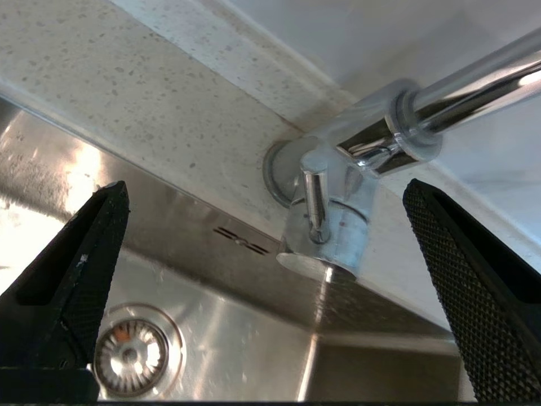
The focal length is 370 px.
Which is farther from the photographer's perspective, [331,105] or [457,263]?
[331,105]

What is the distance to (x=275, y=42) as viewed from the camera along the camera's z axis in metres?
0.279

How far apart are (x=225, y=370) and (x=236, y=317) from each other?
0.062m

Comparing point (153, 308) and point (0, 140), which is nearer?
point (0, 140)

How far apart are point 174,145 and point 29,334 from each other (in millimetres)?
203

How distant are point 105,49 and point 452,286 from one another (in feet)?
0.821

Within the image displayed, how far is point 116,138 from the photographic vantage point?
23.5cm

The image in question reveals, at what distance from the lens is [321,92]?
1.004ft

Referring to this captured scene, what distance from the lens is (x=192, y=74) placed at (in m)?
0.282

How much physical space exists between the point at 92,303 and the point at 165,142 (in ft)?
0.593

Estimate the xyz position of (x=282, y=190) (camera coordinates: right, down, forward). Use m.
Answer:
(0.008, -0.009, 0.296)

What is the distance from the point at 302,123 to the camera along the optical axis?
12.81 inches

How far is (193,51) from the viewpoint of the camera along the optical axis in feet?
0.925

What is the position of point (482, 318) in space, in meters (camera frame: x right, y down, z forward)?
(0.045, 0.025, 0.082)

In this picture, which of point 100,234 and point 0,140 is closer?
point 100,234

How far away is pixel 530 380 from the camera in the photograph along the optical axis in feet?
0.228

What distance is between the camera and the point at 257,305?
46.0 centimetres
